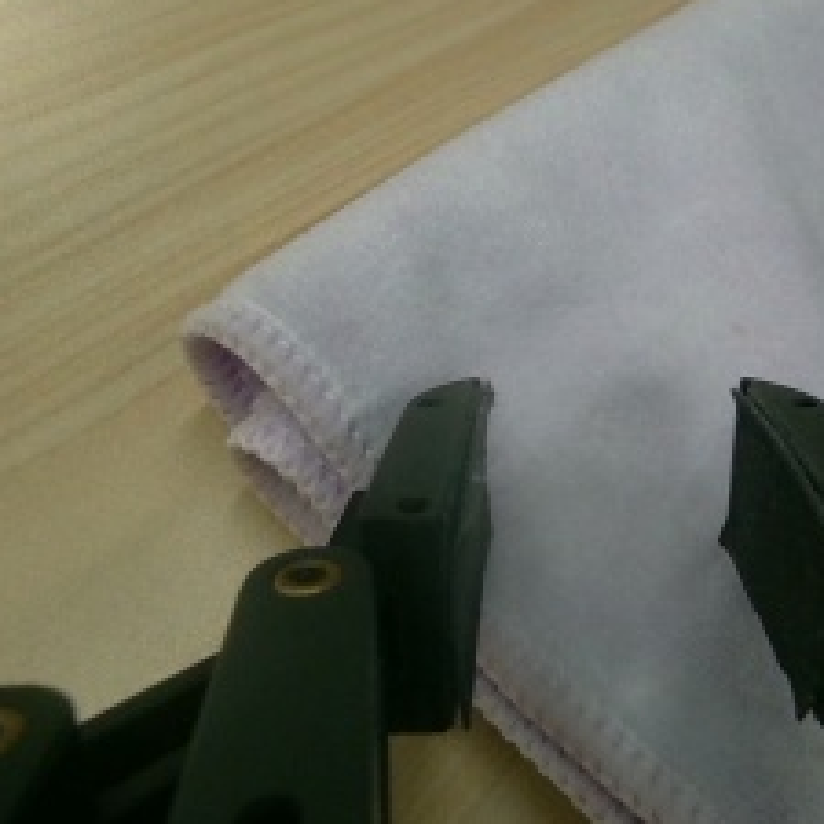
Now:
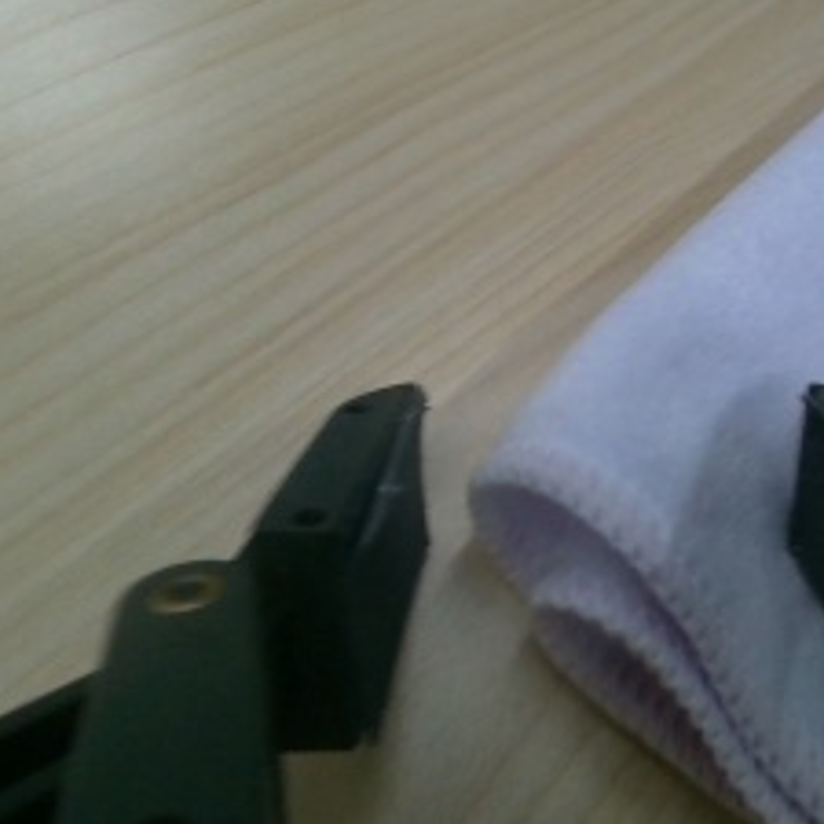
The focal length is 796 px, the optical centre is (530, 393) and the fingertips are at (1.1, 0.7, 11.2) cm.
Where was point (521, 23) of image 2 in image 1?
out of view
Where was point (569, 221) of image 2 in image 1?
[368, 153]
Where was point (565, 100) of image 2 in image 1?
[380, 44]
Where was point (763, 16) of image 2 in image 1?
out of view
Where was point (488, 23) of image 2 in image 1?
out of view
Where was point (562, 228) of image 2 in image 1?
[360, 159]
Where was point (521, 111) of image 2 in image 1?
[335, 52]
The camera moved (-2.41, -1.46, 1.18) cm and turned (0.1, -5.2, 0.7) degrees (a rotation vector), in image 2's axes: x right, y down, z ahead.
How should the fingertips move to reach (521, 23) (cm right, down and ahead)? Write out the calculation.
Same point in image 1: out of view, so can't triangulate
Depth by eye ≈ 16.6 cm
Right of the camera = (x - centre x) * depth / focal length = (521 - 530) * 16.6 / 796 = -0.2 cm
Down from the camera = (y - centre y) * depth / focal length = (23 - 393) * 16.6 / 796 = -7.7 cm
Offset = (right, down, depth) - fingertips = (-0.2, -7.7, 16.6) - (1.1, 0.7, 11.2) = (-1.3, -8.4, 5.4) cm
Is that point where the fingertips would close? no
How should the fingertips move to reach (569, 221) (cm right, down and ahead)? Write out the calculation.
Same point in image 1: (368, 153)
Lens distortion: small
Without the rotation = (368, 153) rotated by (-0.1, 5.2, -0.7) degrees = (439, 159)
Disparity in x = 439 - 569 = -130 px
Pixels from centre = 439 - 530 = -91 px
Depth = (focal length * move right - pixels from centre * move ahead) / disparity = (796 * (-2.41) - (-91) * 1.18) / (-130) = (-1918.36 - (-107.38)) / (-130) = -1810.98 / (-130) = 13.9 cm
Right of the camera = (x - centre x) * depth / focal length = (569 - 530) * 13.9 / 796 = 0.7 cm
Down from the camera = (y - centre y) * depth / focal length = (221 - 393) * 13.9 / 796 = -3.0 cm
Offset = (right, down, depth) - fingertips = (0.7, -3.0, 13.9) - (1.1, 0.7, 11.2) = (-0.4, -3.7, 2.7) cm
Is that point where the fingertips would close? no
